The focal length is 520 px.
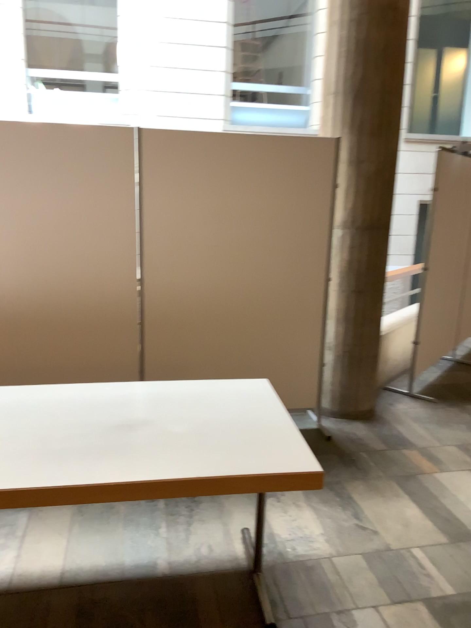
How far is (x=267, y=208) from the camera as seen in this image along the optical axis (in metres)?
3.27

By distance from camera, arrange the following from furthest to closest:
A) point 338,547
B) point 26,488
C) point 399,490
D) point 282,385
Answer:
point 282,385 > point 399,490 > point 338,547 > point 26,488

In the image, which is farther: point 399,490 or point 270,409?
point 399,490

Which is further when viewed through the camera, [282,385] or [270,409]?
[282,385]

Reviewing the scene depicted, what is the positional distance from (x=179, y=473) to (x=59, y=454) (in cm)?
41

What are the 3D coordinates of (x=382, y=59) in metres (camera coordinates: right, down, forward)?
(0.93, -1.56, 3.29)

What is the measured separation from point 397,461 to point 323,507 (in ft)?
2.42

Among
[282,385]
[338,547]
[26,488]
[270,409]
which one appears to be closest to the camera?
[26,488]

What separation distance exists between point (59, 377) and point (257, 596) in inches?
71.6

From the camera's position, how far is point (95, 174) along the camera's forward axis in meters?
3.03

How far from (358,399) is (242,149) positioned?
1944 mm

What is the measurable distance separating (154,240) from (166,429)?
1562 millimetres

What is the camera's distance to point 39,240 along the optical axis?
10.0 feet

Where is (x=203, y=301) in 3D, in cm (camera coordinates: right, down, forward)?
(-20, -3, 333)

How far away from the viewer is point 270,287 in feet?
11.1

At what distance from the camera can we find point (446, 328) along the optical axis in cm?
469

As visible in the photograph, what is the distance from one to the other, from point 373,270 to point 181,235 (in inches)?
53.0

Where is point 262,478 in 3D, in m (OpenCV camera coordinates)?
(0.09, 0.54, 1.64)

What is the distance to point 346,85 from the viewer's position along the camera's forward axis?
3352 millimetres

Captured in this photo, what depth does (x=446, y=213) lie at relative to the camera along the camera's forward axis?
452cm

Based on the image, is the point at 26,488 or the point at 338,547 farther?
the point at 338,547

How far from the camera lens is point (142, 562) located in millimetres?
2266

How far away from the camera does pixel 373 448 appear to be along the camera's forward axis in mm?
3320
